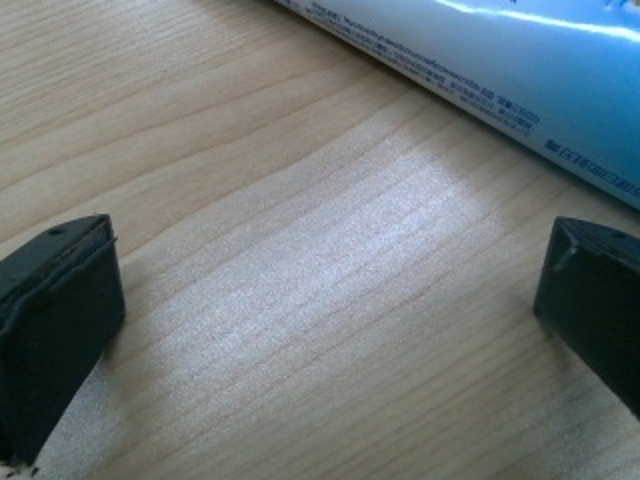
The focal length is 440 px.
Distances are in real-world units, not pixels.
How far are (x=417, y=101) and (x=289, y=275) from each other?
0.06 meters

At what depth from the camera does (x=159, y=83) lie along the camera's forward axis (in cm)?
12.1

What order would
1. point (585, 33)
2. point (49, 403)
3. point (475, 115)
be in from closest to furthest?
point (49, 403) → point (585, 33) → point (475, 115)

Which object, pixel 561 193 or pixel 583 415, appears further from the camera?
pixel 561 193

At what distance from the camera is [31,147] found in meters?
0.11

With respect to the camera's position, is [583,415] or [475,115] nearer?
[583,415]

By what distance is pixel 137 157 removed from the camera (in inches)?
4.38

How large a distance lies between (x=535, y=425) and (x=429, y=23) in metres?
0.09

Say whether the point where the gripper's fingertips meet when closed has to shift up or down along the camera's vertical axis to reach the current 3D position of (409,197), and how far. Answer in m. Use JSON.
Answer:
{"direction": "up", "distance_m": 0.019}

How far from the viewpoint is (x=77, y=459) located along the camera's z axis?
85 millimetres

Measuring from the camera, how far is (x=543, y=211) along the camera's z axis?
0.11 meters

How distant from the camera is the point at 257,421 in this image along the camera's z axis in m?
0.09

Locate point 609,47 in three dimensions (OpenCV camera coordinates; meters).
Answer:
(0.059, -0.040, 0.091)

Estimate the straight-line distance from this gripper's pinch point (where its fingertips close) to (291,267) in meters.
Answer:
0.02

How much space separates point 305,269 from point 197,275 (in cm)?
2.5

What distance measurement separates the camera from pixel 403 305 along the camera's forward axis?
0.10 metres

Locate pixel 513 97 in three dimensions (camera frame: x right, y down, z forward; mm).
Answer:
(45, -33, 102)

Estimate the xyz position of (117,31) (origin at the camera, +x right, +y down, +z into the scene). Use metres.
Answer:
(-0.061, -0.063, 0.128)

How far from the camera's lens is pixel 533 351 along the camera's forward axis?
9.9 cm

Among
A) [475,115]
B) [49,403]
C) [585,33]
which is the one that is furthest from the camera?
[475,115]

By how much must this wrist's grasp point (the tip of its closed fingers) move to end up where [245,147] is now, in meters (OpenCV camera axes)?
(-0.025, -0.032, 0.001)

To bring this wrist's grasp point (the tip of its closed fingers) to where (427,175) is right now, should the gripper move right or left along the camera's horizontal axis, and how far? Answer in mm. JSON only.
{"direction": "right", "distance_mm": 23}

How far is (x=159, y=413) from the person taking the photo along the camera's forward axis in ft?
0.29

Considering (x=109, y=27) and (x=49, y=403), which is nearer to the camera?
(x=49, y=403)

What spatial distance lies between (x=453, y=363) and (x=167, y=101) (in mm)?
100

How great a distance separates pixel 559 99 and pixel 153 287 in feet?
0.33

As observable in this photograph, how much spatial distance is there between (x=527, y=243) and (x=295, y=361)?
6.4cm
